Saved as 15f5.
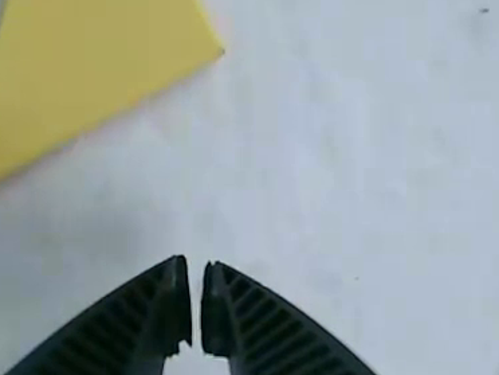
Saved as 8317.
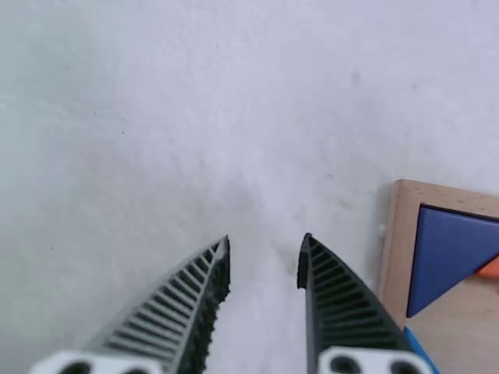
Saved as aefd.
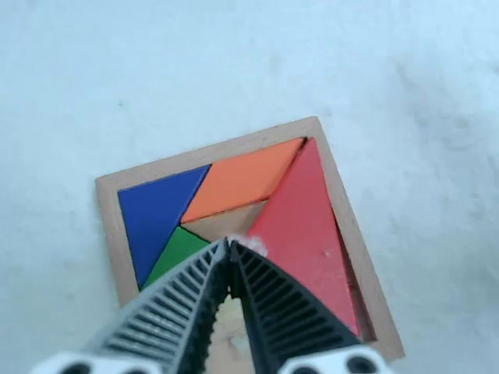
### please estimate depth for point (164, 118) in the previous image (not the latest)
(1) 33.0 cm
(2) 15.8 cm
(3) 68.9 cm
2

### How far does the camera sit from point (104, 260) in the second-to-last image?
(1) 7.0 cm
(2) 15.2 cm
2

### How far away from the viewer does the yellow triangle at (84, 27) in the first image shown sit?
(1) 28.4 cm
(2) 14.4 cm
2

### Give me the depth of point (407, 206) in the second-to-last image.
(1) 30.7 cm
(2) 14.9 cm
2

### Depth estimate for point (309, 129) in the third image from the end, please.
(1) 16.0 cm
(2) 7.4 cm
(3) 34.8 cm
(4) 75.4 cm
1

